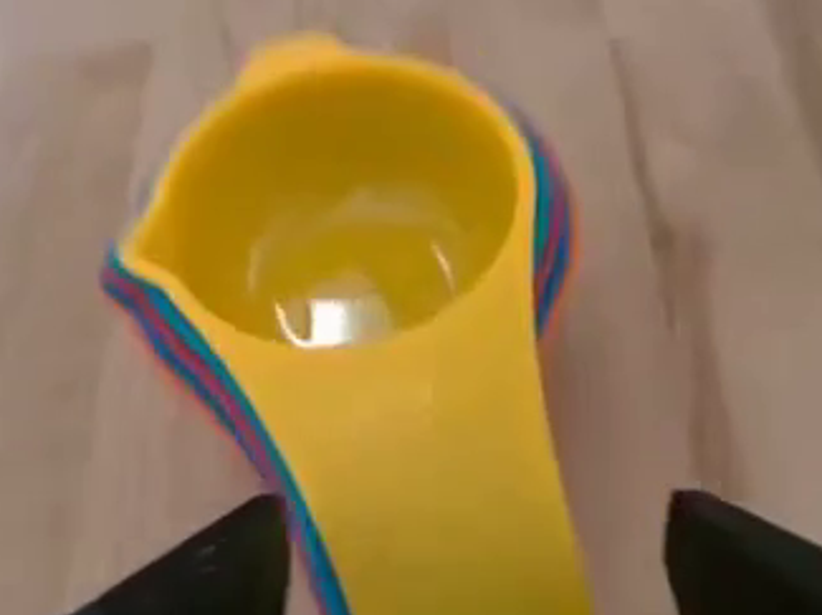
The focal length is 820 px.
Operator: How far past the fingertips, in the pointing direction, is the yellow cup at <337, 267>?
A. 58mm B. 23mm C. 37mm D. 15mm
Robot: A. 58mm
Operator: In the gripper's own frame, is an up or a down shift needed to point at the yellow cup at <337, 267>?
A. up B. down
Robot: A. up
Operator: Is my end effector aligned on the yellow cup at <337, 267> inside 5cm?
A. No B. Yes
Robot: B. Yes
